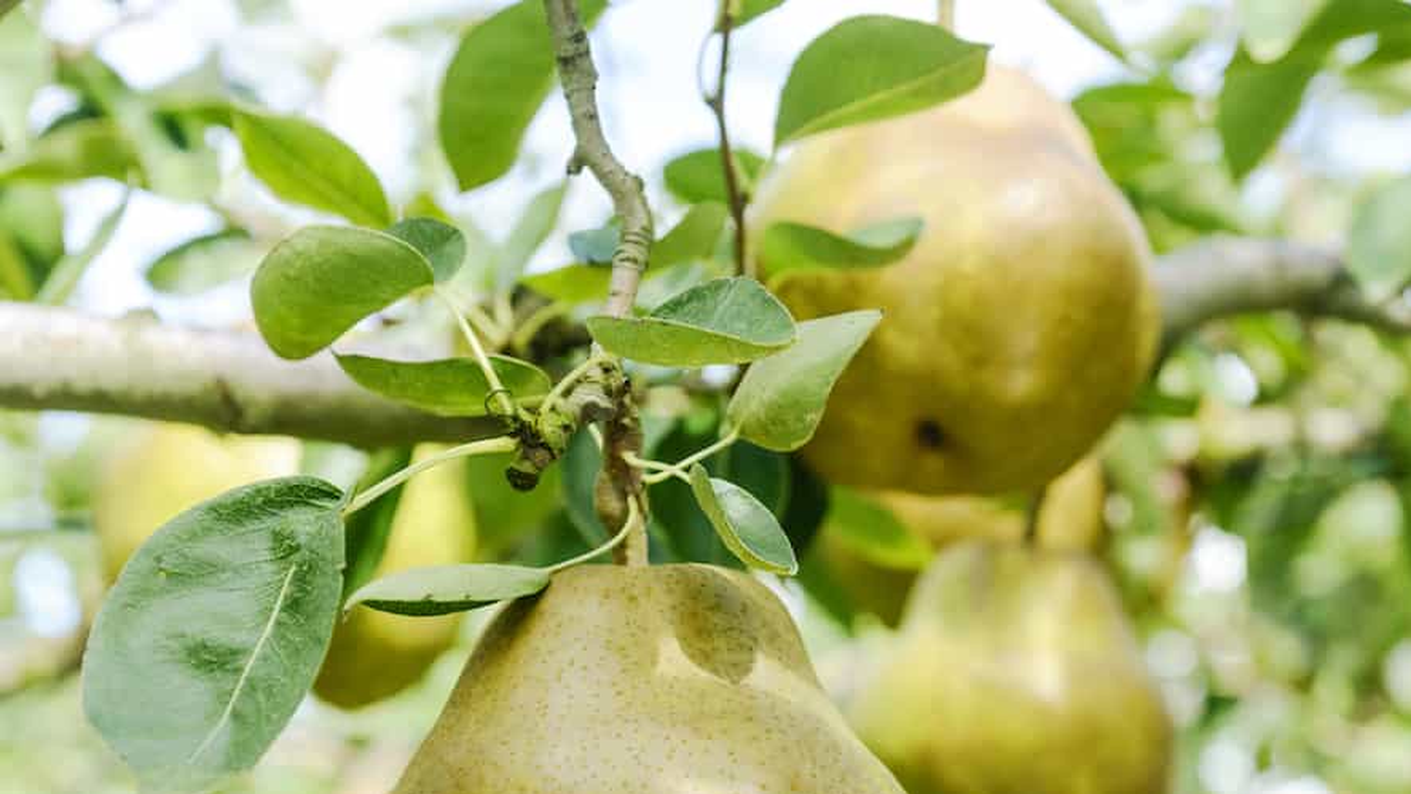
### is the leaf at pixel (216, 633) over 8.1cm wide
no

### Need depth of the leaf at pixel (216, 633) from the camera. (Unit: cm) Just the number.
41.6

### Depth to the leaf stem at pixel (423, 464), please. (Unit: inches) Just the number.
16.7

